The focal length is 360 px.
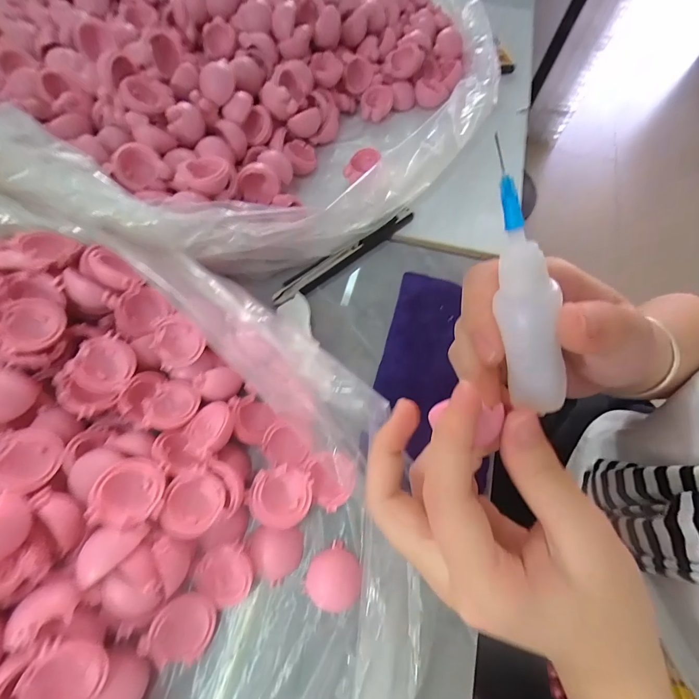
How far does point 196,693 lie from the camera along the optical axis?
174 mm

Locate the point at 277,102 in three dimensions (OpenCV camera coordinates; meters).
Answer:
(-0.056, -0.194, 0.281)

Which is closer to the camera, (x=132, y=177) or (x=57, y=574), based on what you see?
(x=57, y=574)

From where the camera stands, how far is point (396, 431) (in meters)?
0.154

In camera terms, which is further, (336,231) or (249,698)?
(336,231)

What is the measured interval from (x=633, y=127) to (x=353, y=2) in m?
2.283

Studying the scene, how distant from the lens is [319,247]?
261 mm

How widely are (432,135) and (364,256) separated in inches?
4.87

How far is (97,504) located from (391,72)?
0.407 meters

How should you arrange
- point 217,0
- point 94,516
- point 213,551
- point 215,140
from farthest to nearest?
point 217,0 > point 215,140 > point 213,551 > point 94,516

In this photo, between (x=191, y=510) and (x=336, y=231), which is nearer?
(x=191, y=510)

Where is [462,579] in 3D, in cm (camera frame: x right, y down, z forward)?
(3.9, 7.9, 12.3)

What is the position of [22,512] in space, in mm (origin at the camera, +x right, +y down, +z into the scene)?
(-142, 71, 156)

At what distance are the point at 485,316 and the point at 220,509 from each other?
0.154m

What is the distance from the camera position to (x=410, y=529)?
0.475 ft

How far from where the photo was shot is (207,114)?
0.917ft

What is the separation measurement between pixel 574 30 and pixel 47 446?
1.670 meters

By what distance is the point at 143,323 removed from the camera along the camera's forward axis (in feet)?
0.709

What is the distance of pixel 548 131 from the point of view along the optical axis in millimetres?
1480

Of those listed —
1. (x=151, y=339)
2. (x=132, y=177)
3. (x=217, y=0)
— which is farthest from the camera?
(x=217, y=0)

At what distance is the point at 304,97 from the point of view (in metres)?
0.301

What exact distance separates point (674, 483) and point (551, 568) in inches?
5.83

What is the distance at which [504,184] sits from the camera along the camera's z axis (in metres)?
0.117
